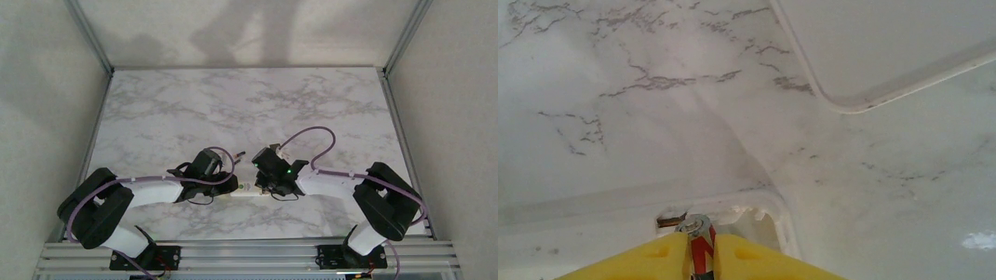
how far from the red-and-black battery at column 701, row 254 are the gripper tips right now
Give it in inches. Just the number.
0.1

